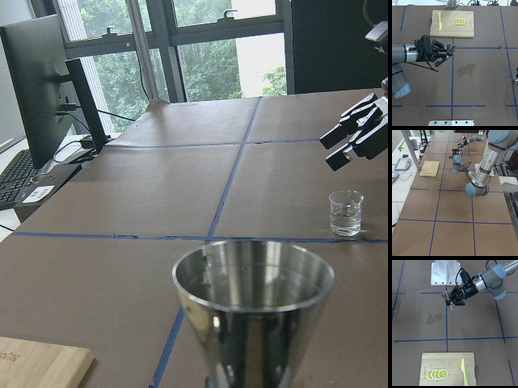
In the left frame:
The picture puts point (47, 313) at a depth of 54.5 centimeters.
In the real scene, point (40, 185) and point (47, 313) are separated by 55.5 centimeters, point to point.
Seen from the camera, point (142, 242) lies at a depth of 65.4 centimeters.
